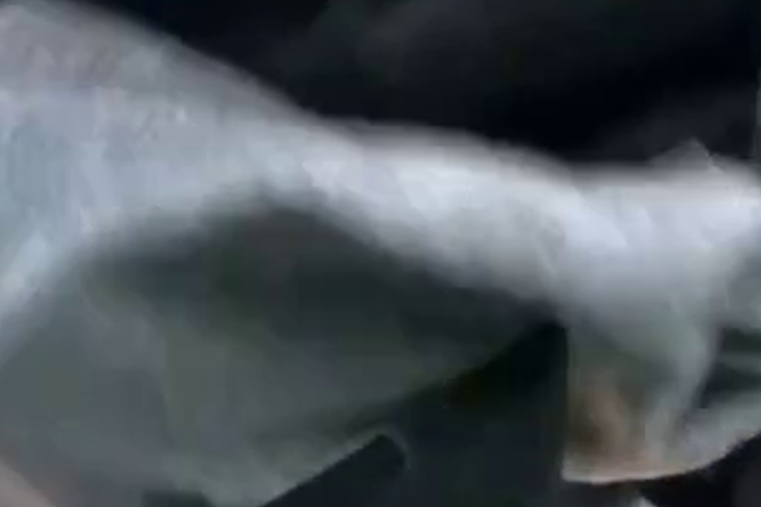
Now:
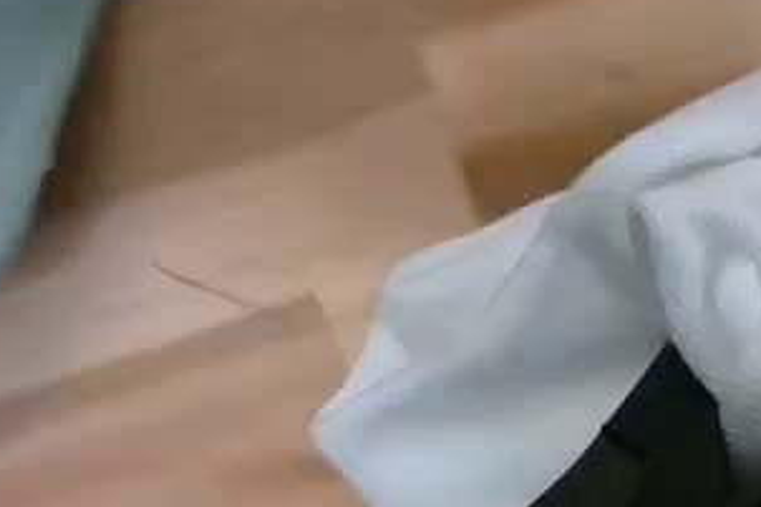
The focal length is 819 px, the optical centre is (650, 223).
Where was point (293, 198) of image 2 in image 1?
out of view
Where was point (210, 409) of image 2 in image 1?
out of view
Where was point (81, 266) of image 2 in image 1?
out of view
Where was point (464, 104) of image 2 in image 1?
out of view
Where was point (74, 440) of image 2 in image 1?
out of view
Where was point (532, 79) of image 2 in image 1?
out of view
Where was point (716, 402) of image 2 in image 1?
on the gripper
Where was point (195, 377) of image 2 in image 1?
out of view
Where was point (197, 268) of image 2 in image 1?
out of view
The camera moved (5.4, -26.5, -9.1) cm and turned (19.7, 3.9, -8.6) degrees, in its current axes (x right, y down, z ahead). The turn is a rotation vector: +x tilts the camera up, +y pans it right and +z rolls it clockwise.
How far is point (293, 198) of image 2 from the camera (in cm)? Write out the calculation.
In image 1: out of view, so can't triangulate
Depth ≈ 17.8 cm
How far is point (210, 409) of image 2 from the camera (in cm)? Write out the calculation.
In image 1: out of view, so can't triangulate
Depth ≈ 18.4 cm
